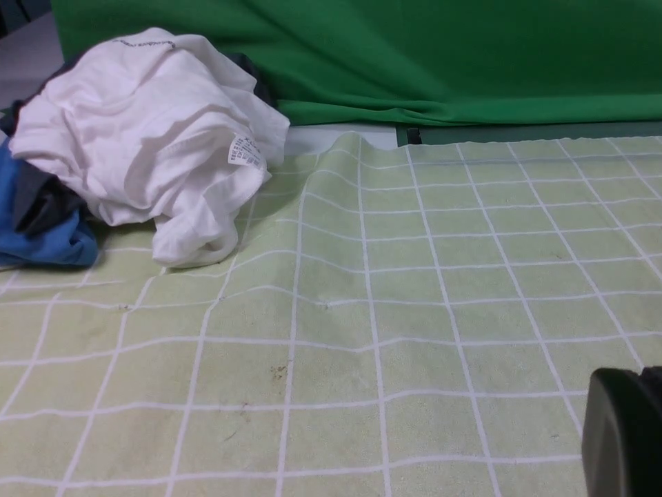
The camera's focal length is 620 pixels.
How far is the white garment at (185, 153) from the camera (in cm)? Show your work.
True span ~ 16.1 cm
Edges: (71, 69), (248, 199)
Apparent span = sqrt((248 - 71)**2 + (199 - 69)**2) = 220 px
Distance from the camera = focal length * true span / apparent span = 620 * 16.1 / 220 = 45.4 cm
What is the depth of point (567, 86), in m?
0.641
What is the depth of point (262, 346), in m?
0.338
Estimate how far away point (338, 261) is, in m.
0.416
